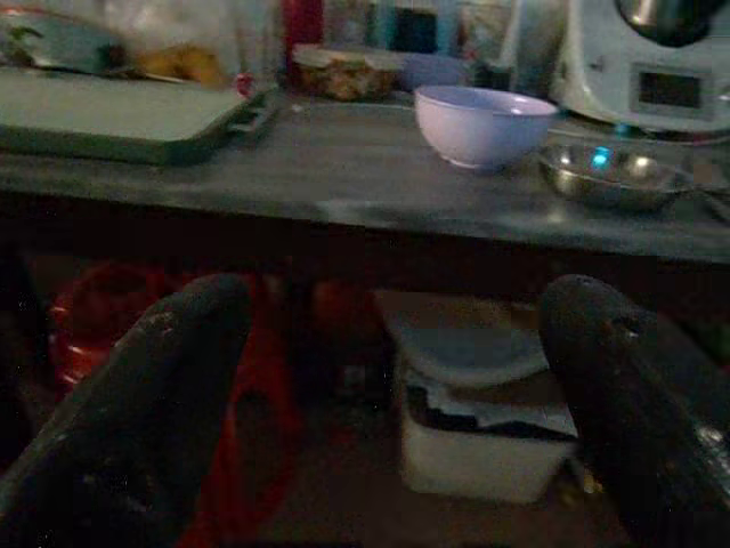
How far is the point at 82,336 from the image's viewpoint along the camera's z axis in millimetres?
565

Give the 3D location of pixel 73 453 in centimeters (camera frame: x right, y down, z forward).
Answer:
(-3.5, 2.1, 5.5)

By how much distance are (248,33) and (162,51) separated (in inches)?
5.33

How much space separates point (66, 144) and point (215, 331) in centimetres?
37.4

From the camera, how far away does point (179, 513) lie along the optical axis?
0.067 metres

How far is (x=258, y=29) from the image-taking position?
27.27 inches

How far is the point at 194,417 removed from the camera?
0.232 feet

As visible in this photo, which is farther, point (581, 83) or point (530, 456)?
point (530, 456)

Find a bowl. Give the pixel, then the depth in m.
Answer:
(484, 123), 0.395 m

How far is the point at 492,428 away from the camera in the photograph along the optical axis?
2.604ft

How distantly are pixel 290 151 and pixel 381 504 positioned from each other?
688 millimetres

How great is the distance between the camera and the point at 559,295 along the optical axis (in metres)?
0.094

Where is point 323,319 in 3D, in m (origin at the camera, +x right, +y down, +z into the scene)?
(-0.093, 0.089, 0.952)

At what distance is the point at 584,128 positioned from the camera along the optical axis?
0.644 meters

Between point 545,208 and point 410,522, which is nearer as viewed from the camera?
point 545,208

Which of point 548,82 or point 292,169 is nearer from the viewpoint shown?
point 292,169

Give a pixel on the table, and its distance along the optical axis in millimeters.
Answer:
[343, 206], 351 millimeters

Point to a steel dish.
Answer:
(614, 177)

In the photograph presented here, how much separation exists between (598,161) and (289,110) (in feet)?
1.191

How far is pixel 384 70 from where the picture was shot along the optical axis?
0.677 m
